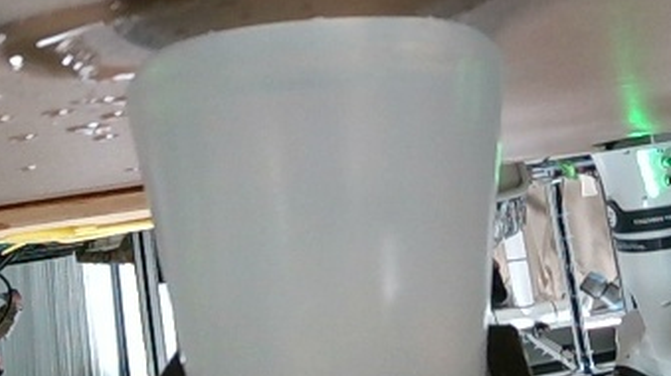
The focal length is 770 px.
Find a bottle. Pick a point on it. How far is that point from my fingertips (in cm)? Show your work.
Where the fingertips would meet: pixel (354, 355), depth ~ 16.4 cm
Bottle: pixel (317, 232), depth ~ 11.8 cm
Forward = object depth - fingertip depth = 11.8 - 16.4 = -4.6 cm
Right of the fingertips ~ -0.3 cm
Down from the fingertips ~ -3.6 cm
Distance = sqrt(forward**2 + right**2 + down**2) = sqrt((-4.6)**2 + (-0.3)**2 + (-3.6)**2) = 5.8 cm
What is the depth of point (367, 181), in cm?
11.9
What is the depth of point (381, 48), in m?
0.119
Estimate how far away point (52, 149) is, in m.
0.272
